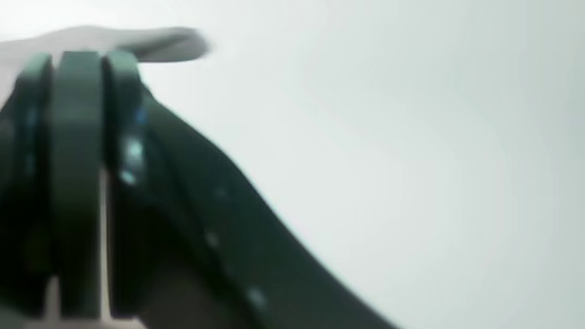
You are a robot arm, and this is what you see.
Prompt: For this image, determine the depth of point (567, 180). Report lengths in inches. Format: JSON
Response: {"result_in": 12.5}

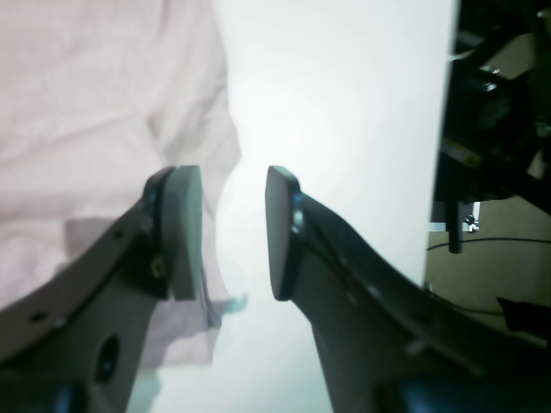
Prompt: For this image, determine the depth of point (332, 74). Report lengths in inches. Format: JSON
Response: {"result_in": 11.4}

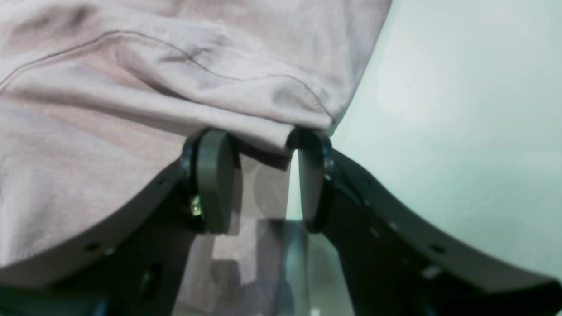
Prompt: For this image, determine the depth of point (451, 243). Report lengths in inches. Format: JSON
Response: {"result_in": 2.1}

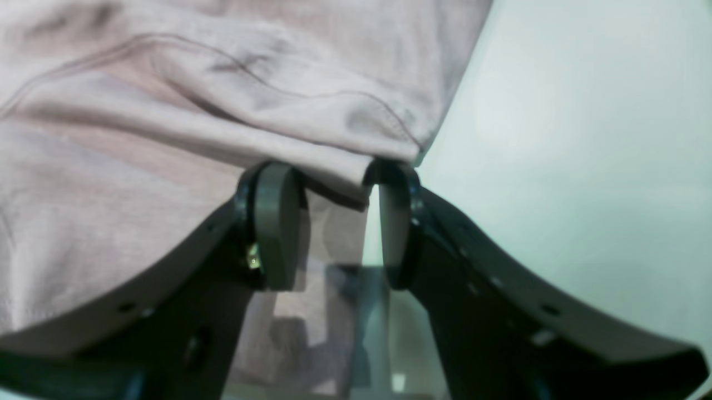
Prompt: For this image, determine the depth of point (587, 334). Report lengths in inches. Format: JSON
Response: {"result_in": 1.8}

